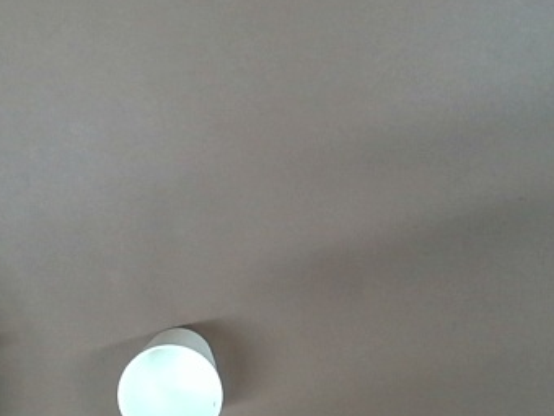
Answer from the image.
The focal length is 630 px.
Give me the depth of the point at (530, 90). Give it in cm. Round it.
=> Around 53 centimeters.
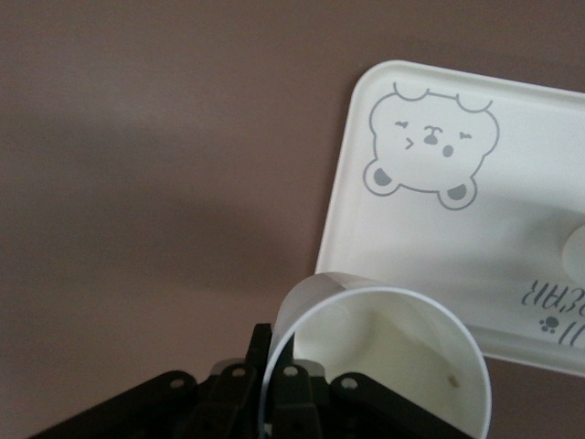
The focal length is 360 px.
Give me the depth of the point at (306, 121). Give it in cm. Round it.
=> Around 29 centimeters.
